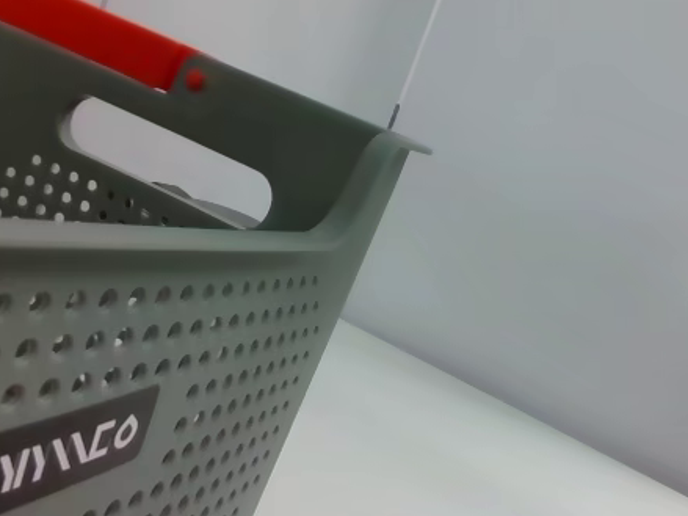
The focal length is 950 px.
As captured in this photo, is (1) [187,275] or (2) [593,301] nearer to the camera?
(1) [187,275]

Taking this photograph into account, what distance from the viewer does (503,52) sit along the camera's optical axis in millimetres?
844

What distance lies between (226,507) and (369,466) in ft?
0.800

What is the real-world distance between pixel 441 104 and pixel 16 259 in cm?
71.7

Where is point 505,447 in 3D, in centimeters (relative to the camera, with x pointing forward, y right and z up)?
(69.6, 11.9, -14.0)

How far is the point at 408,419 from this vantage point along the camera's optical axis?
67.9cm

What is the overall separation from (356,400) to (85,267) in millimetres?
492

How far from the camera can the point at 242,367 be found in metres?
0.289

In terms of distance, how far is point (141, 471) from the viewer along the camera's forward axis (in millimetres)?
258

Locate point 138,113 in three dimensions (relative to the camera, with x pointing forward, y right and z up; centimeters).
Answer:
(43.2, -9.1, 6.4)

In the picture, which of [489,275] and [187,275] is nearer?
[187,275]

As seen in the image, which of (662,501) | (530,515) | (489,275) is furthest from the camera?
(489,275)

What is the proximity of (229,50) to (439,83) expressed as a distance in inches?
10.01

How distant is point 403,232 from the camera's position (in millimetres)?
878

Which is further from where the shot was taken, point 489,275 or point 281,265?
point 489,275

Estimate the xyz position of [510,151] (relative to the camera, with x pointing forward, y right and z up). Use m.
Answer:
(0.842, 0.147, 0.095)

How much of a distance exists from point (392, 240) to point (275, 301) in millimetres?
595

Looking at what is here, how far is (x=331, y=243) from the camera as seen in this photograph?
0.959 ft

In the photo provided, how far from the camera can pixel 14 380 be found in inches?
7.74

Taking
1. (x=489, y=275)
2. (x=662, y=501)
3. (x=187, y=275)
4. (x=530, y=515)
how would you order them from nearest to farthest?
(x=187, y=275) → (x=530, y=515) → (x=662, y=501) → (x=489, y=275)

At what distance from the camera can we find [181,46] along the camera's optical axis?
430mm

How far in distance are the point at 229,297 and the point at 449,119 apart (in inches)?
24.79

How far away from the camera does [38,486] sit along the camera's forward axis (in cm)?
21.9
